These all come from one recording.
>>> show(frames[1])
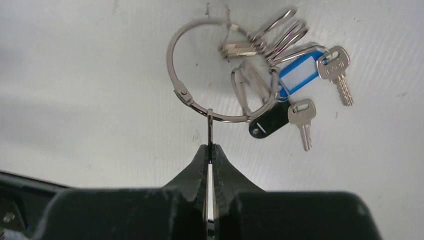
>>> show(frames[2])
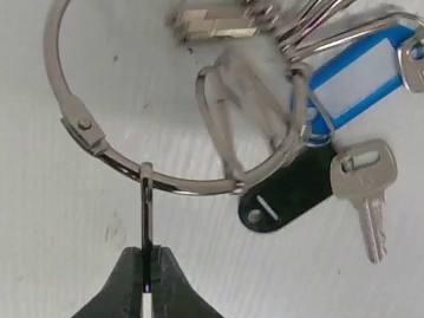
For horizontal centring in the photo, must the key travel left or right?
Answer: left
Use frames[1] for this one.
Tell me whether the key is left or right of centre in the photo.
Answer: right
